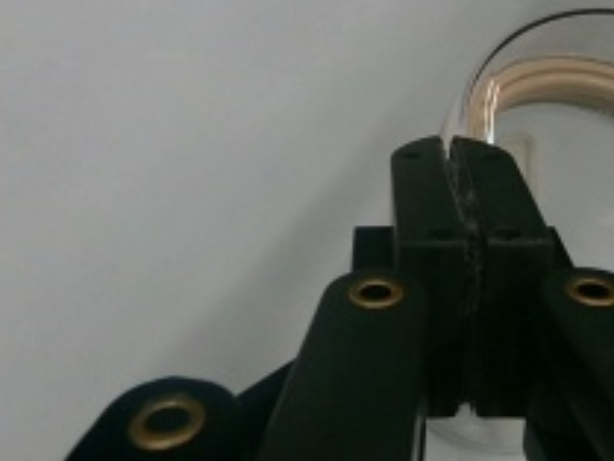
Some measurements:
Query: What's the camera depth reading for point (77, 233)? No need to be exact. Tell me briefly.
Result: Looks like 23 cm.
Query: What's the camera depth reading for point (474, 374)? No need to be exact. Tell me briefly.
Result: Looks like 9 cm.
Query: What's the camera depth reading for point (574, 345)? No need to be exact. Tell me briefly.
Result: Looks like 6 cm.
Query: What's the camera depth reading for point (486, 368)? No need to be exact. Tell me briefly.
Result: Looks like 9 cm.
